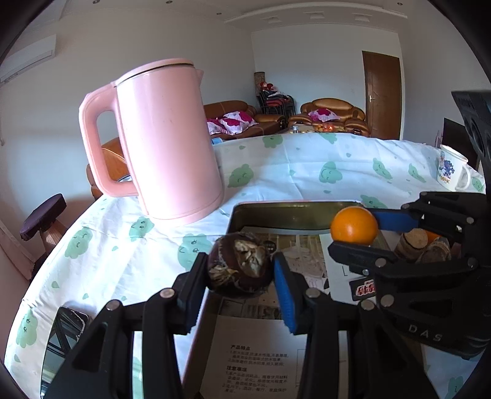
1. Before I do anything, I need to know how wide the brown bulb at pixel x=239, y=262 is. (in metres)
~0.038 metres
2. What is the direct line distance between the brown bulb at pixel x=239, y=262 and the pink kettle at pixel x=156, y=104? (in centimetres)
~20.4 centimetres
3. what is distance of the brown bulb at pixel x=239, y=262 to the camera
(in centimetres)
~10.2 centimetres
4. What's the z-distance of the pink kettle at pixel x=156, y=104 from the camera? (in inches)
~7.3 inches
